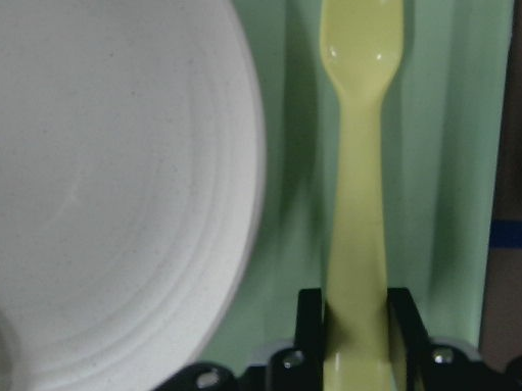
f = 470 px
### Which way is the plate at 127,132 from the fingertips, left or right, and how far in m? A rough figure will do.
Laterally, the plate at 127,132 lies away from the gripper tips by 0.08 m left.

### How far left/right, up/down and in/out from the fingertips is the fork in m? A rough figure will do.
Measured from the fingertips in the gripper frame, the fork lies 0.00 m right, 0.09 m up and 0.00 m forward.

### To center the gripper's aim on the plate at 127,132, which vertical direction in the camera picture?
To aim directly at the plate at 127,132, the end effector must shift, in its own camera frame, up.

